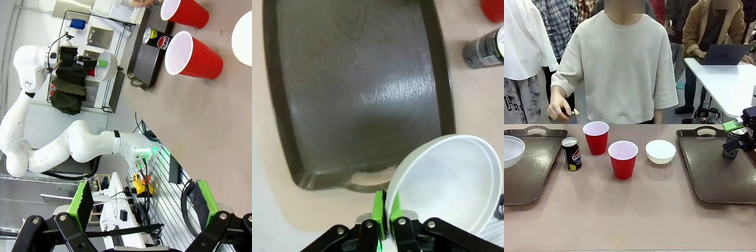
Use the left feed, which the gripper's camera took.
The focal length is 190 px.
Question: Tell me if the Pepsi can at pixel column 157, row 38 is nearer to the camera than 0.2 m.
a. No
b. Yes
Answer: a

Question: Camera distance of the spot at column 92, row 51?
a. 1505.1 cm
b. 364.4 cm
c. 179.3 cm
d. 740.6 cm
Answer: b

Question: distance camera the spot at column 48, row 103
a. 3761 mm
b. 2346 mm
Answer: a

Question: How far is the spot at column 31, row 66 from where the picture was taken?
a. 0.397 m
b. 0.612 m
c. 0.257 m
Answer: b

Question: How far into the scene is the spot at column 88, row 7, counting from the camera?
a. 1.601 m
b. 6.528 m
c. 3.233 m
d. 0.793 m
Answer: c

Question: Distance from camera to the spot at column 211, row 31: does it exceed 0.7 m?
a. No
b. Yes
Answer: a

